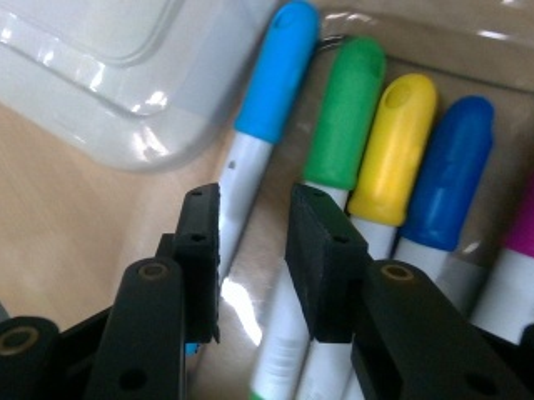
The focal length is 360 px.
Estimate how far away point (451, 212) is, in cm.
11.0
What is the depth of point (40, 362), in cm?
5.3
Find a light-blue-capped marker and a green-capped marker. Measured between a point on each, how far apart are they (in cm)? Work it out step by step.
Light-blue-capped marker: at (274, 82), depth ≈ 12.3 cm
Green-capped marker: at (344, 117), depth ≈ 11.4 cm
Offset in the image plane ≈ 2.5 cm
Depth offset = 12.3 - 11.4 = 0.9 cm
Straight-line distance = sqrt(offset in the image plane^2 + depth offset^2) = sqrt(2.5^2 + 0.9^2) = 2.7 cm
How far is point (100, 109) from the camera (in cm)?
15.2
